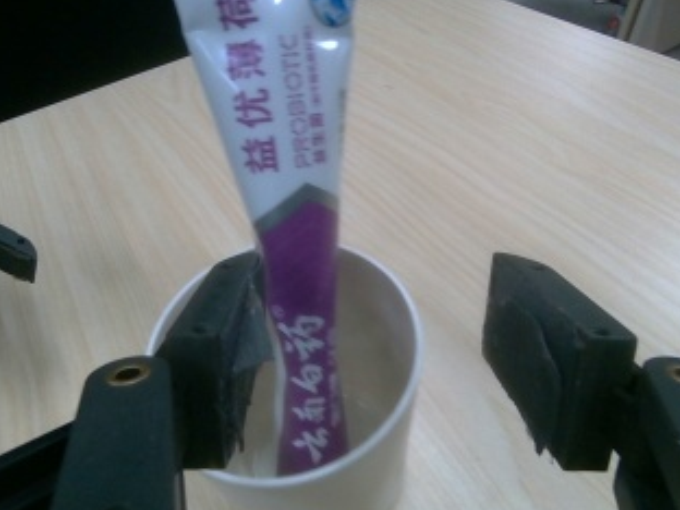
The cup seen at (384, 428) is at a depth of 11.2 cm.
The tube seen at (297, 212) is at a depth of 11.4 cm.
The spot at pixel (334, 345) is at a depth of 13.5 cm.
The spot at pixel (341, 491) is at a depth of 11.6 cm.
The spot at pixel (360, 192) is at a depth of 31.7 cm.
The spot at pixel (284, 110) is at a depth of 10.5 cm.
